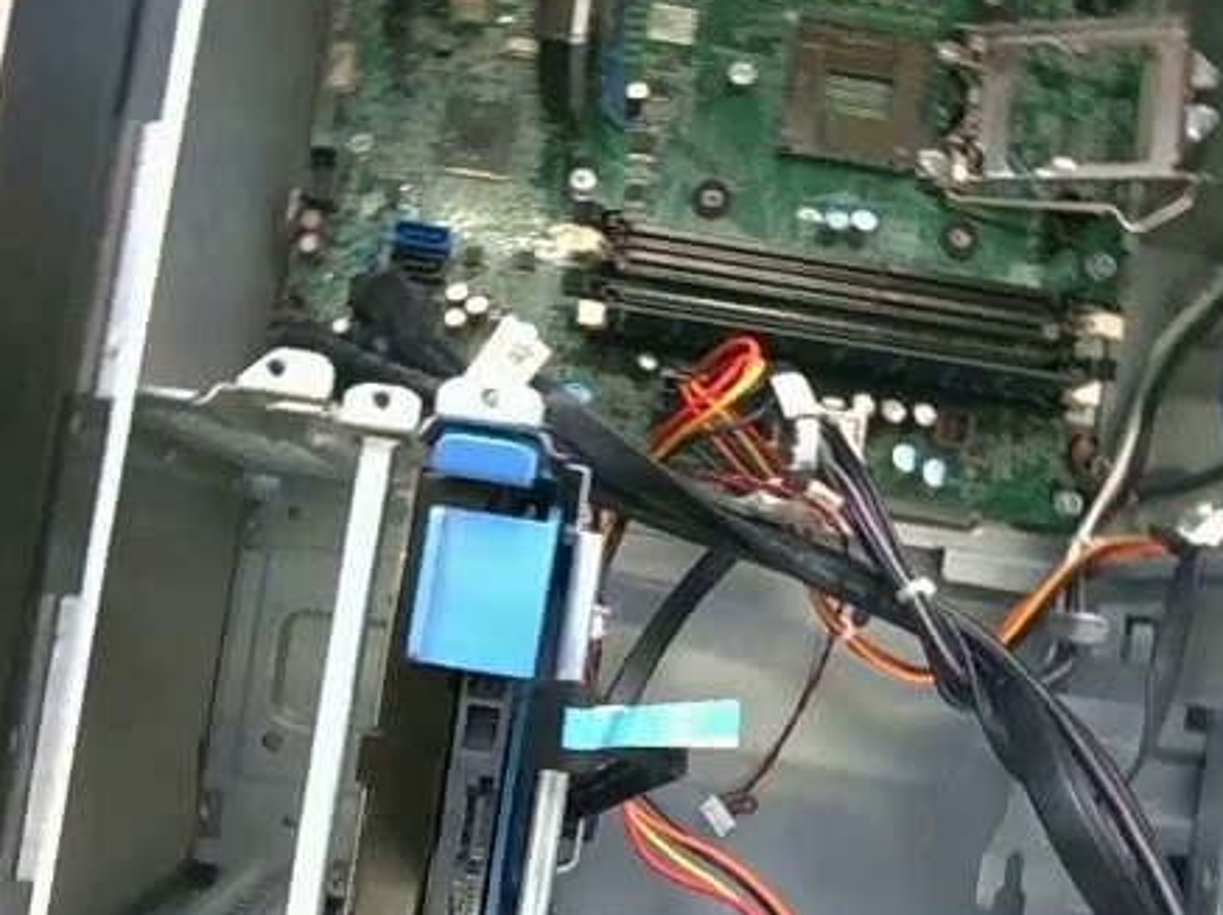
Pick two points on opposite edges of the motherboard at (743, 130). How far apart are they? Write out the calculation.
Real size ≈ 23.8 cm
Opposite edges: (333, 42), (1137, 215)
Size in the image = √((1137 - 333)² + (215 - 42)²) = 822 px
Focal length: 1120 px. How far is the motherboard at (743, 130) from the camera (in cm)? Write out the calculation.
Distance = focal length × real size / size in the image = 1120 × 23.8 / 822 = 32.4 cm
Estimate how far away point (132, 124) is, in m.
0.17
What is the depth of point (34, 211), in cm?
16.7
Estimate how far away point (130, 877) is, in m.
0.26
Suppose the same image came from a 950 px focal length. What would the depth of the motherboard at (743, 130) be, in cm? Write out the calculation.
Distance = focal length × real size / size in the image = 950 × 23.8 / 822 = 27.5 cm
